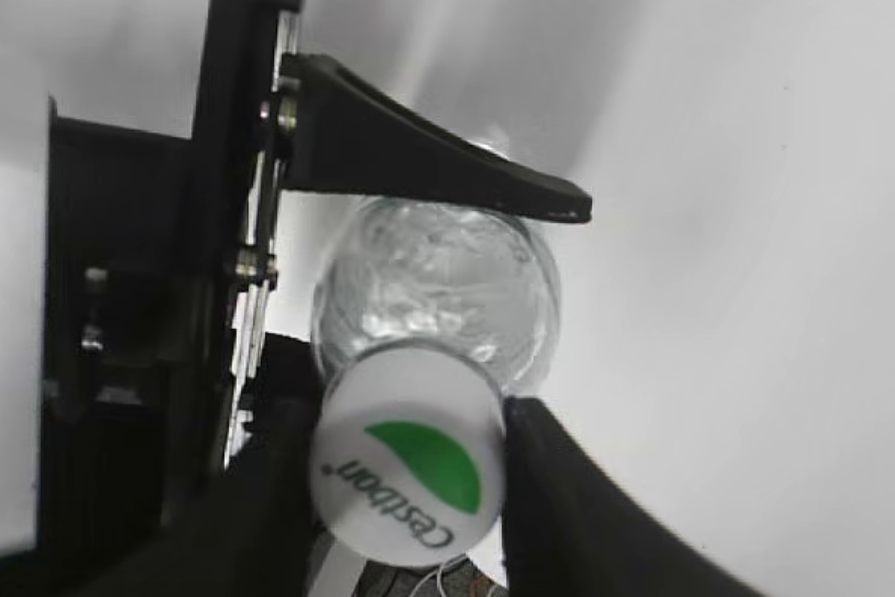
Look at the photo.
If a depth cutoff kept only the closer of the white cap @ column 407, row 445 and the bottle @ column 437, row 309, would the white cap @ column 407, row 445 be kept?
Yes
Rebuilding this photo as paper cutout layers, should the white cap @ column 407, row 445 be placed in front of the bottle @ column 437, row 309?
Yes
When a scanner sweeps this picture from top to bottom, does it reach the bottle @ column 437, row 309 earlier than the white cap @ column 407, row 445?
Yes
